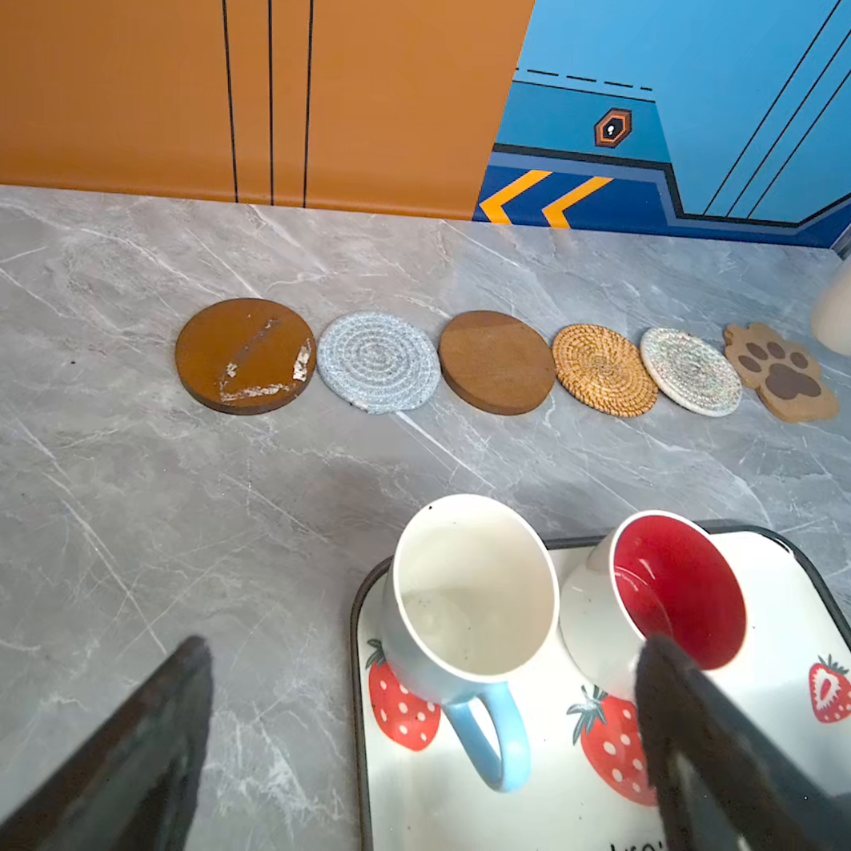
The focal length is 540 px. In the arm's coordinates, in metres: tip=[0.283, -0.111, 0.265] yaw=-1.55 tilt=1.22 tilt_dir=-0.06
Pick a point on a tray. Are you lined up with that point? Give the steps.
Tray: at (427, 802)
Where the gripper would land if it went straight down: (313, 820)
Offset right in the image ≈ 0.059 m
Offset up in the image ≈ 0.008 m
Image right, in the arm's axes = (cos(yaw), sin(yaw)) = (cos(-1.55), sin(-1.55)) = (0.021, -1.000)
Image up, in the arm's axes = (-sin(yaw), cos(yaw)) = (1.000, 0.021)
Move = offset right × image right + offset up × image up = 0.059 × (0.021, -1.000) + 0.008 × (1.000, 0.021) = (0.009, -0.059) m
New position = tip + move = (0.283, -0.111) + (0.009, -0.059) = (0.292, -0.170) m
Distance to move = √(0.009² + (-0.059)²) = 0.060 m
Lined up (within 0.02 m)? 0.060 ≥ 0.02, so no
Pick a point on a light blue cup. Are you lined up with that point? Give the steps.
Light blue cup: at (470, 612)
Where the gripper would land if it went straight down: (313, 820)
Offset right in the image ≈ 0.083 m
Offset up in the image ≈ 0.094 m
Image right, in the arm's axes = (cos(yaw), sin(yaw)) = (cos(-1.55), sin(-1.55)) = (0.021, -1.000)
Image up, in the arm's axes = (-sin(yaw), cos(yaw)) = (1.000, 0.021)
Move = offset right × image right + offset up × image up = 0.083 × (0.021, -1.000) + 0.094 × (1.000, 0.021) = (0.096, -0.081) m
New position = tip + move = (0.283, -0.111) + (0.096, -0.081) = (0.379, -0.192) m
Distance to move = √(0.096² + (-0.081)²) = 0.126 m
Lined up (within 0.02 m)? 0.126 ≥ 0.02, so no
